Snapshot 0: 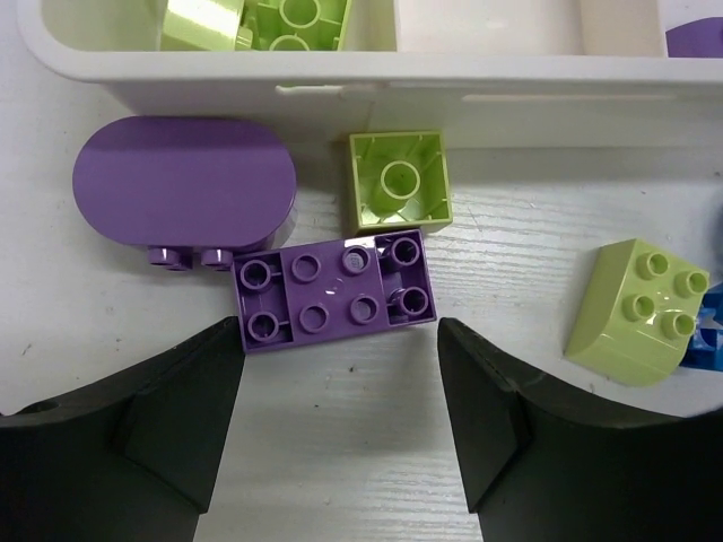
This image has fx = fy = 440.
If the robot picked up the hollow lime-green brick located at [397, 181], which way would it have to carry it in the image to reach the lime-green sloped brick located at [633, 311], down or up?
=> down
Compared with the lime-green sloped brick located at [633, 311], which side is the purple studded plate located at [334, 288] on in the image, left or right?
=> left
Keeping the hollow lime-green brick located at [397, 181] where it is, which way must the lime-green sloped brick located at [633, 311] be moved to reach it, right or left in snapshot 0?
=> left
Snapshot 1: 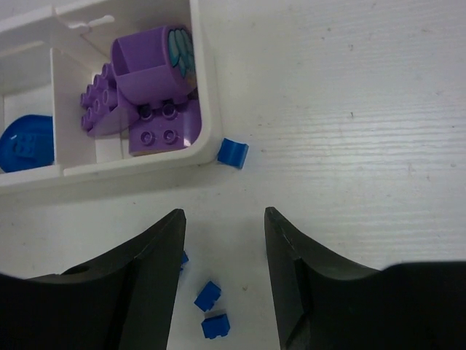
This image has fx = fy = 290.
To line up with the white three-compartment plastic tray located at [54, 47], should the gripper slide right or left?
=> left
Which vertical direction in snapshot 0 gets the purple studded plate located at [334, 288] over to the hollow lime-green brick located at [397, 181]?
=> up
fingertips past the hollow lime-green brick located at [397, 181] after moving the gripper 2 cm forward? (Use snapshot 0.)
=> no
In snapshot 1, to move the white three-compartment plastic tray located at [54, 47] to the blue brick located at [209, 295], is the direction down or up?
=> down
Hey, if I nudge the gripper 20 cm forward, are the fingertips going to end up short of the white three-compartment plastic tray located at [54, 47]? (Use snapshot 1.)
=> no
